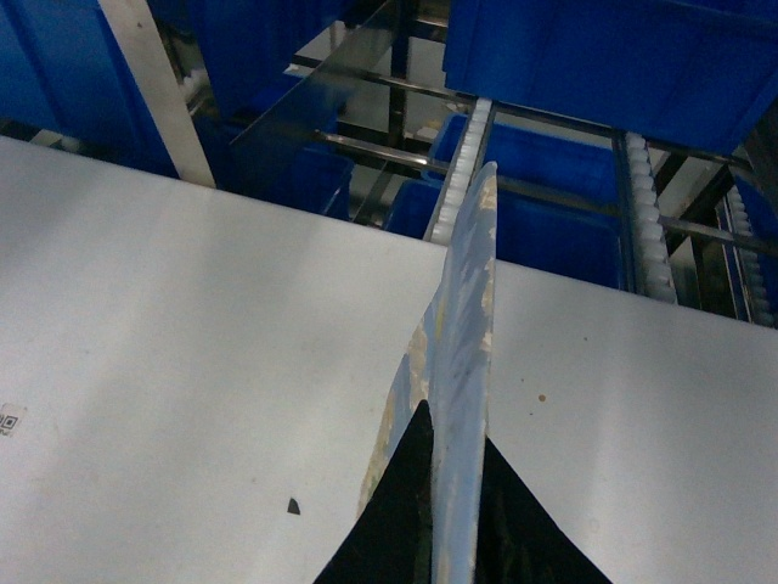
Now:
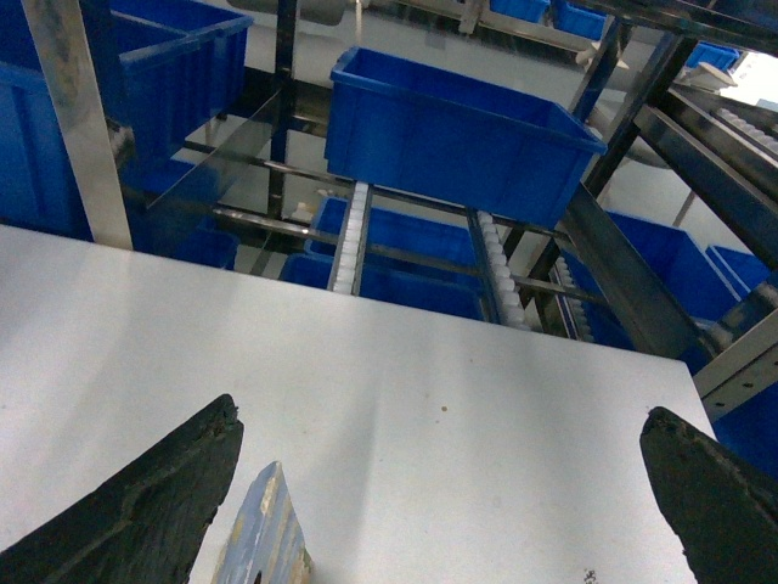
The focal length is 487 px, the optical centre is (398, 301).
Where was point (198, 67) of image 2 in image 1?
out of view
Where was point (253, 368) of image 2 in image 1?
[324, 329]
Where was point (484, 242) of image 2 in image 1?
[630, 174]
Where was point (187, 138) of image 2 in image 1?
[298, 52]
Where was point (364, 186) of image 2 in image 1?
[486, 104]
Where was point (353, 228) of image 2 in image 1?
[466, 156]
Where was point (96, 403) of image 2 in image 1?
[166, 356]
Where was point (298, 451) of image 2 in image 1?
[362, 433]
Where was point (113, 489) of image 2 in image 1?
on the gripper
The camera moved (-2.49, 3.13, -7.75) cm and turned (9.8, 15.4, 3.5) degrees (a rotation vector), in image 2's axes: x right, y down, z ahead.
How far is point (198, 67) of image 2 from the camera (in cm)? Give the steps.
Same point in image 1: out of view, so can't triangulate
Depth ≈ 76.0 cm
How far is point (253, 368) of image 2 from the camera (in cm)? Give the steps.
Same point in image 1: (324, 329)
Lens distortion: small
Without the rotation = (324, 329) rotated by (-9.8, -15.4, -3.5) degrees = (181, 430)
Shift in x = 181 - 253 = -72 px
Pixels from centre = 181 - 398 = -217 px
Depth = (focal length × move right - pixels from centre × move ahead) / shift = (487 × (-2.49) - (-217) × (-7.75)) / (-72) = (-1212.63 - 1681.75) / (-72) = -2894.38 / (-72) = 40.2 cm
